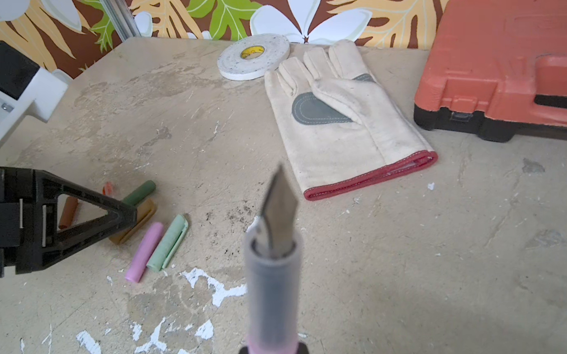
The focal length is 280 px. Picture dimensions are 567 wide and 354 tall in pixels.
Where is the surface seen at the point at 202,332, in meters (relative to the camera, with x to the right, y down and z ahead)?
(-0.066, 0.118, 0.213)

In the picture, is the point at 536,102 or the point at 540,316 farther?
the point at 536,102

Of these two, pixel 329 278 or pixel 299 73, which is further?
pixel 299 73

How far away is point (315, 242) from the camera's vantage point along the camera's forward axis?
9.84 inches

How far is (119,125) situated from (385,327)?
0.446 meters

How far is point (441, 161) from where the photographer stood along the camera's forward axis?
0.939ft

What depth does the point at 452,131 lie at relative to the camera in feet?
1.013

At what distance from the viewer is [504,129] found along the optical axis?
275mm

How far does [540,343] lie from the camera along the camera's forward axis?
18.1 centimetres

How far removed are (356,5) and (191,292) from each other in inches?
17.54

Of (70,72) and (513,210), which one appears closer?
(513,210)

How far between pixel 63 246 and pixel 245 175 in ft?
0.587

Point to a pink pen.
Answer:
[272, 285]

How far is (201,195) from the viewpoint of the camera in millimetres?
308

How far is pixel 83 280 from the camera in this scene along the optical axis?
0.261 metres

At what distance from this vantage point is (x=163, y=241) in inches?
10.34

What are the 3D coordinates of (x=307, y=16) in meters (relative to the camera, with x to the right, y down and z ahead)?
(0.037, -0.250, 0.505)

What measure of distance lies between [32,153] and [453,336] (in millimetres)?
590
